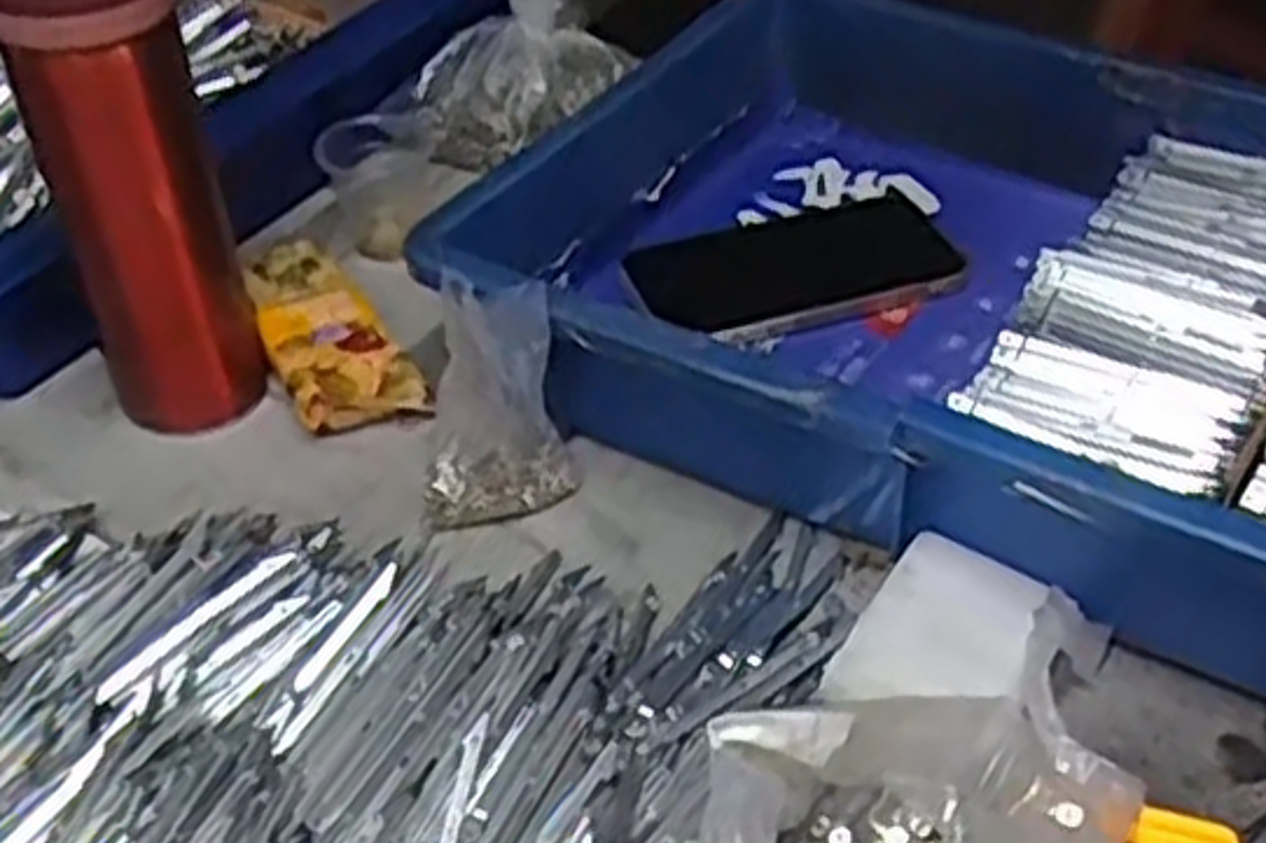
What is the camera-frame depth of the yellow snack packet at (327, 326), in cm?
60.8
